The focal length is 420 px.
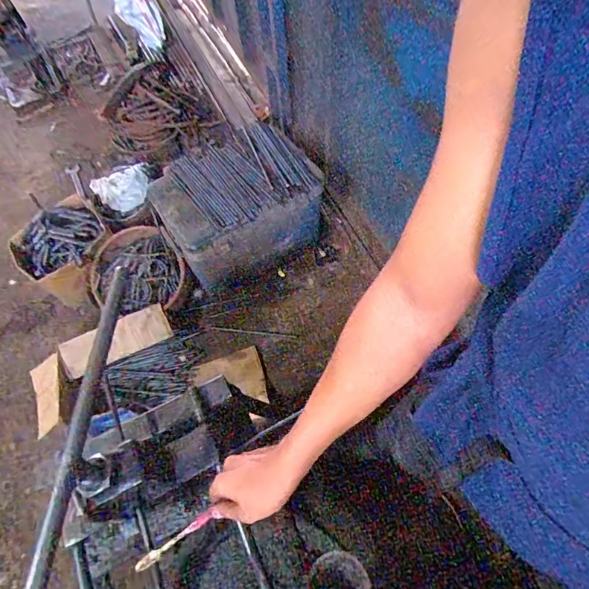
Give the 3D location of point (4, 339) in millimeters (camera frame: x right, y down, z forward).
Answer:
(-1088, 169, 1611)

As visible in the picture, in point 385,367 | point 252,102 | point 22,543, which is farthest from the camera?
point 252,102

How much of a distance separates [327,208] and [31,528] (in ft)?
4.367

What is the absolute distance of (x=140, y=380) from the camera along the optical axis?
1354 millimetres

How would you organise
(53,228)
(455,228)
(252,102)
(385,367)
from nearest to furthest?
(455,228) → (385,367) → (53,228) → (252,102)

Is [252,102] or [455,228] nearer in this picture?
[455,228]

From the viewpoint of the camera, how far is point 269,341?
148.9 centimetres

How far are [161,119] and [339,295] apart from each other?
1.159 meters

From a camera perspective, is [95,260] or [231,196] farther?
[95,260]

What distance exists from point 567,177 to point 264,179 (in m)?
1.164

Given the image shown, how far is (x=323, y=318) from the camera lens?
1.549m

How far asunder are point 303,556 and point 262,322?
3.078 ft

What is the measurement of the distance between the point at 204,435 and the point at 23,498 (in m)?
1.089

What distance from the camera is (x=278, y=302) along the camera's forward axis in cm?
153.2

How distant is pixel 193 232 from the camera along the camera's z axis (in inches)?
49.80

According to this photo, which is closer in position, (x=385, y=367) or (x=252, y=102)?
(x=385, y=367)

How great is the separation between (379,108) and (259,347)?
861 mm

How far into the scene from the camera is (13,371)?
1.547 metres

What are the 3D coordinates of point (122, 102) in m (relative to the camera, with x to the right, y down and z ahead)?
(-0.805, -0.901, 1.969)

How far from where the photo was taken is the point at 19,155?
2195mm

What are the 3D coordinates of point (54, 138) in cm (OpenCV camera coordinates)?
(-123.0, -80.0, 217.0)

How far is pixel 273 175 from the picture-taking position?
1333 millimetres

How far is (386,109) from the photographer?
0.987 m
